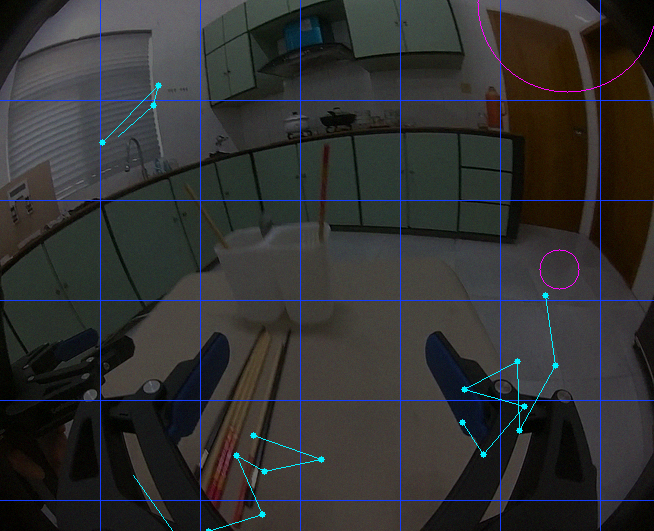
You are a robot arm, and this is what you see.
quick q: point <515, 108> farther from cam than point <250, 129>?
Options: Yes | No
No

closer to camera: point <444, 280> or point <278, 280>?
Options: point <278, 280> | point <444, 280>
point <278, 280>

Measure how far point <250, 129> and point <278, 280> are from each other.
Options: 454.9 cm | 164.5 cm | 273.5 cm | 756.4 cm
273.5 cm

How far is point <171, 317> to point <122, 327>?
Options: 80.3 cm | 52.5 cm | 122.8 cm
122.8 cm

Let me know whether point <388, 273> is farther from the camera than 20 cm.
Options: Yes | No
Yes

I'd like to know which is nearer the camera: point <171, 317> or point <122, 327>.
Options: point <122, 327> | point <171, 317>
point <171, 317>

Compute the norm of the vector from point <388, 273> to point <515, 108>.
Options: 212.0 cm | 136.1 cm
212.0 cm

